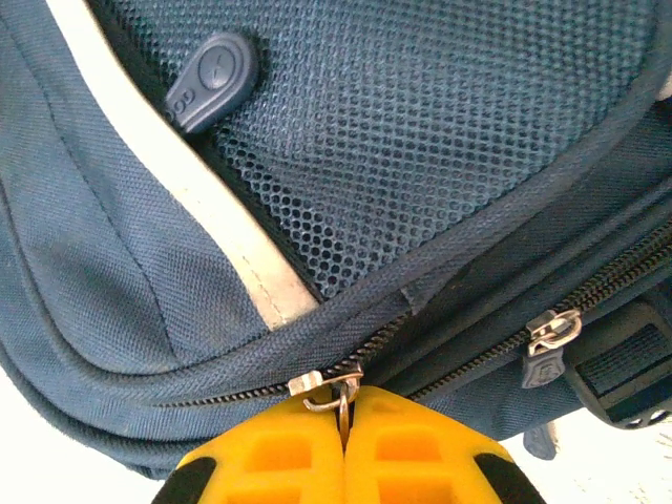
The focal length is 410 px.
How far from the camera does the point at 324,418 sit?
0.245 feet

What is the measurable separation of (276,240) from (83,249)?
0.047 m

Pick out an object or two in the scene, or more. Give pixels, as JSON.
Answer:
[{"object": "mesh side pocket", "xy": [420, 138]}]

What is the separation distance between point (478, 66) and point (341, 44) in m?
0.024

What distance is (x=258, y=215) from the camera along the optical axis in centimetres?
7.4

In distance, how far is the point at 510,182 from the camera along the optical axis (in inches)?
2.71

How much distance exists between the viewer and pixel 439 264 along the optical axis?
0.233 ft

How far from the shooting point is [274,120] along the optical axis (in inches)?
2.85

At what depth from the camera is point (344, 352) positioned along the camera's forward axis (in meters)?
0.077

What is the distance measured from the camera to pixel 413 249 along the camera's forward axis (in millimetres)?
70

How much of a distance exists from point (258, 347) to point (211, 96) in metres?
0.045

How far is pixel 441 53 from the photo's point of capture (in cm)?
7.0

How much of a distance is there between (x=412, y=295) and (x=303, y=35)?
0.050m

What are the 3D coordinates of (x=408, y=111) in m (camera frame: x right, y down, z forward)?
(0.012, -0.024, 0.070)

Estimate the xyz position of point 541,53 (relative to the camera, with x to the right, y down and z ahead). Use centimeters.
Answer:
(3.4, -3.4, 6.9)
